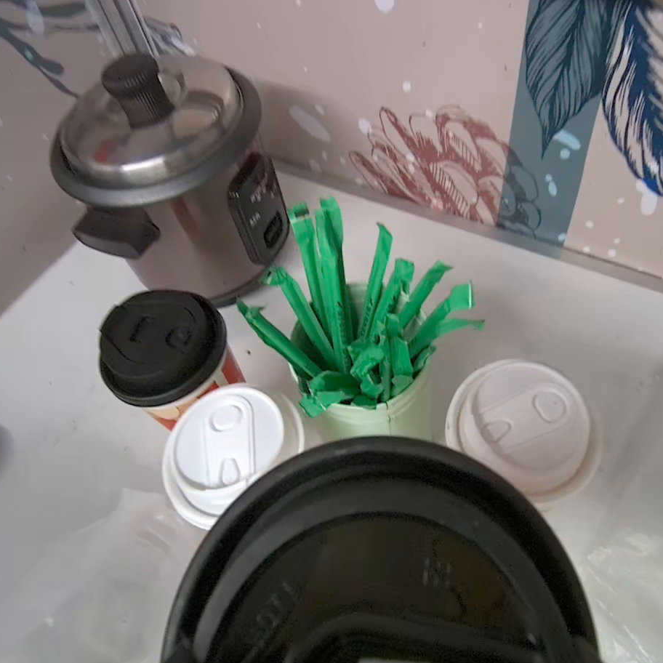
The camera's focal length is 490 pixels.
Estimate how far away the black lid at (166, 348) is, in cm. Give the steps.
Physical size: about 8.2 cm
Edge pixels: (99, 348), (224, 348)
Size in the image = 224 - 99 = 125 px
Depth = focal length * physical size / size in the image = 490 * 8.2 / 125 = 32.1 cm
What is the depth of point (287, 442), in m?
0.29
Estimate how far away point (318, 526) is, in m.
0.09
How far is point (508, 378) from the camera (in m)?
0.29
